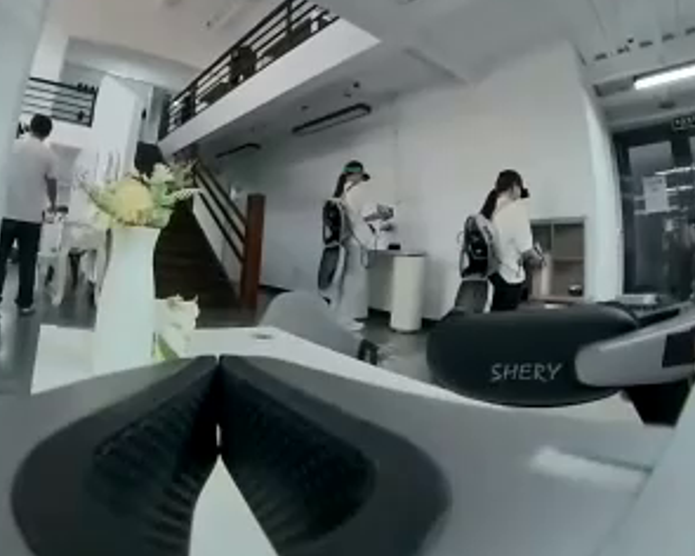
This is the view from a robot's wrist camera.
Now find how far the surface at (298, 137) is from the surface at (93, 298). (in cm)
348.5 cm
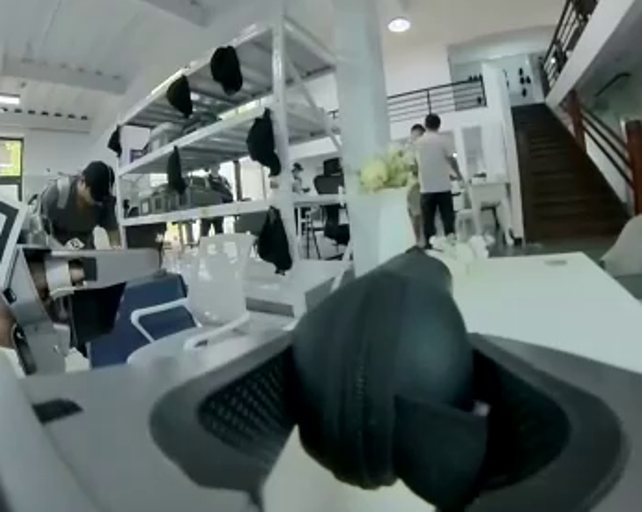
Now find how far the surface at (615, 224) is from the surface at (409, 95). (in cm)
530.2 cm
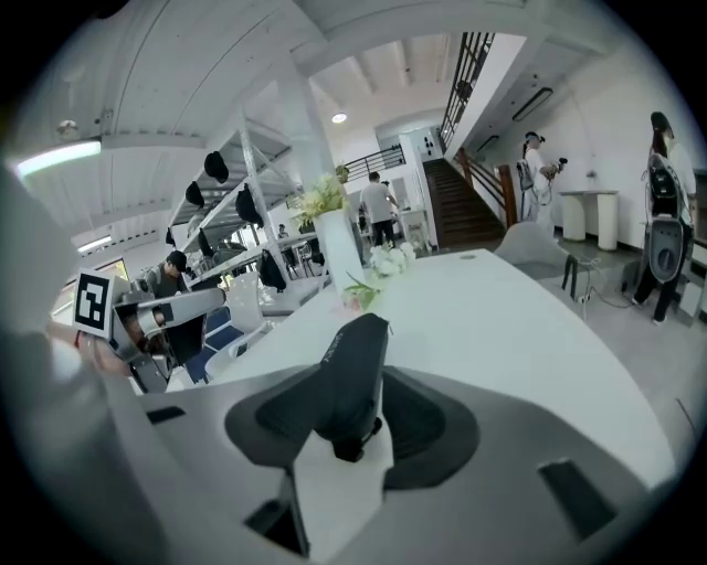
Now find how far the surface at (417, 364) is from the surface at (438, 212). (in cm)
311.9 cm
